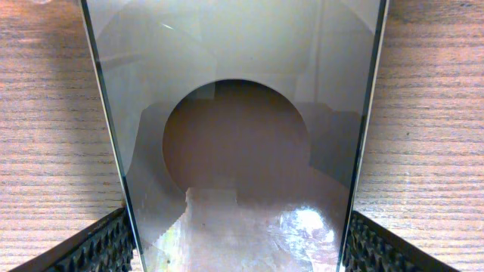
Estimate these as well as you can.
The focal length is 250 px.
distance left right from fingers to the phone located at (236,78) in metres?
Answer: Left by 0.001 meters.
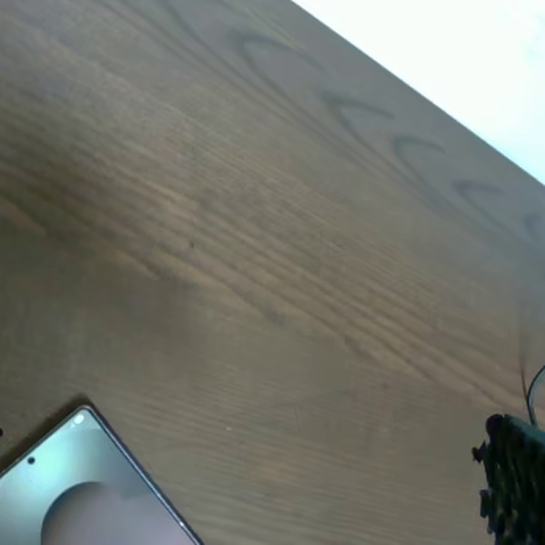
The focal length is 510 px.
distance left right from fingers to the phone located at (74,496)?
[a] left by 0.093 meters [b] right by 0.093 meters
Answer: [a]
